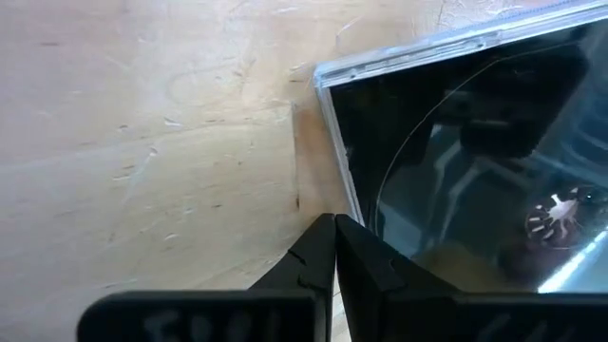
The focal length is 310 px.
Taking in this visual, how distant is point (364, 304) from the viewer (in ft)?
0.230

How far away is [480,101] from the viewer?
12.4cm

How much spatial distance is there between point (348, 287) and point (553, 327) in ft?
0.175

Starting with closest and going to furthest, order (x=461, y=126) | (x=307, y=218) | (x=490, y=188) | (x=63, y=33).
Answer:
1. (x=63, y=33)
2. (x=307, y=218)
3. (x=461, y=126)
4. (x=490, y=188)

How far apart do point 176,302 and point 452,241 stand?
13.6cm

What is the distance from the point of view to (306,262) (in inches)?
2.72

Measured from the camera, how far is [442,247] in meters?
0.138

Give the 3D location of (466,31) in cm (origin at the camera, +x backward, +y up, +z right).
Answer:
(-11.1, 5.2, 5.8)

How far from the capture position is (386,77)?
0.102 meters

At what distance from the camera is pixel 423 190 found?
12.7cm

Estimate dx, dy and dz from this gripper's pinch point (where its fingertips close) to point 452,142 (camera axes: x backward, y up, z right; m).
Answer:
(-0.017, 0.032, 0.050)

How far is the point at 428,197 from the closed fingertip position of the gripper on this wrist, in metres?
0.047

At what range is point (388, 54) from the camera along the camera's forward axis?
3.89 inches

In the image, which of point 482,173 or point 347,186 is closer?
point 347,186

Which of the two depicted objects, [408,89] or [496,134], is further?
[496,134]

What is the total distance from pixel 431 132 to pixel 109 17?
0.107 metres

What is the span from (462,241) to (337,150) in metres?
0.087

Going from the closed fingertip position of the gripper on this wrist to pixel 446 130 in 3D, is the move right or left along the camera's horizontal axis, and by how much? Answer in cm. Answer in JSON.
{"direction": "right", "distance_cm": 4.5}

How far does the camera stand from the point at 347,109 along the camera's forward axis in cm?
9.9

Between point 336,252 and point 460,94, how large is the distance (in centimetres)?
7.9

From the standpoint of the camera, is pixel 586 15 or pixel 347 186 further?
pixel 586 15

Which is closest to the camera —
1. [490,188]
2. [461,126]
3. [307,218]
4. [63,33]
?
[63,33]

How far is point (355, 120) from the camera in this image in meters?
0.102

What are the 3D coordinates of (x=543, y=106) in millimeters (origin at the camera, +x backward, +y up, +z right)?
(-145, 32, 113)

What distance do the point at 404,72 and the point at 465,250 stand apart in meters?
0.094

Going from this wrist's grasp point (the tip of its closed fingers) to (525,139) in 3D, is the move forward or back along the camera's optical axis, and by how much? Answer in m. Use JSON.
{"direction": "forward", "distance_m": 0.039}

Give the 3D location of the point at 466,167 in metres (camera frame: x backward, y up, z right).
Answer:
(-0.135, 0.003, 0.071)
